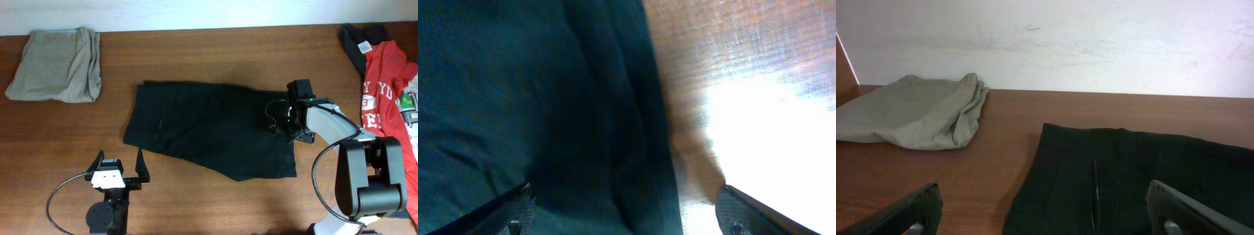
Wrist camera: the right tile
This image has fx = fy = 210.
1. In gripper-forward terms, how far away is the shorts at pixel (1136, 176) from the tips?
It's 19.3 centimeters.
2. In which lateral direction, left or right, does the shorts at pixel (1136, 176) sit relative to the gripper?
Going by the photo, right.
